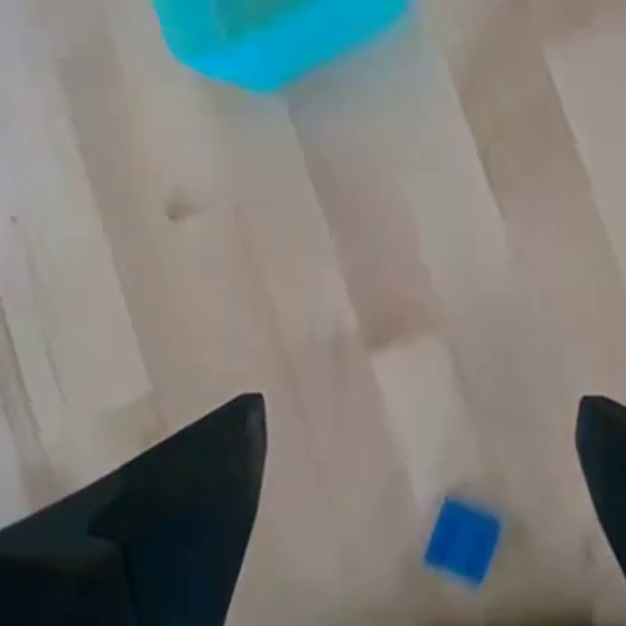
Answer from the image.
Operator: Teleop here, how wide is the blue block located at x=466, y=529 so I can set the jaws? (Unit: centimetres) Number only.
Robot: 3.3
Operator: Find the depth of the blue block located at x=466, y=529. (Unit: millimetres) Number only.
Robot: 313
